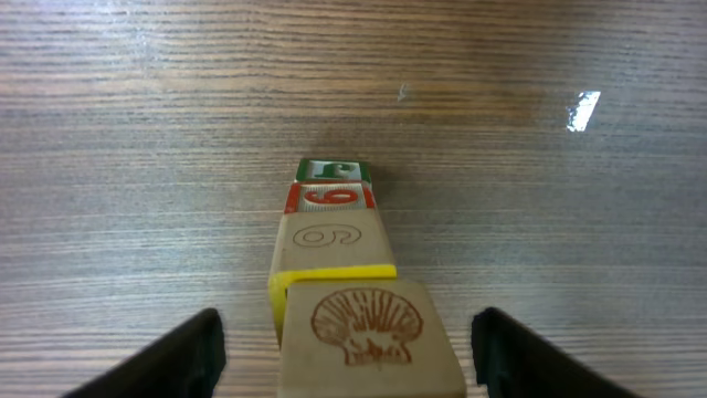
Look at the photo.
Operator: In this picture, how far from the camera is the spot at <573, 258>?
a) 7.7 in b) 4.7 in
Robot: a)
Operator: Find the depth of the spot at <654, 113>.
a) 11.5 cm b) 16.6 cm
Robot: b)
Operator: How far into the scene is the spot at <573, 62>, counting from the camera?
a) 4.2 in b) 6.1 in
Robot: b)
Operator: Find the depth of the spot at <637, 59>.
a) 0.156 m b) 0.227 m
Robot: a)
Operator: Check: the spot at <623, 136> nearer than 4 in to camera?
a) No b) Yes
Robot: a)
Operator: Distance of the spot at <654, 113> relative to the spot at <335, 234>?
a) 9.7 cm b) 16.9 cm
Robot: b)
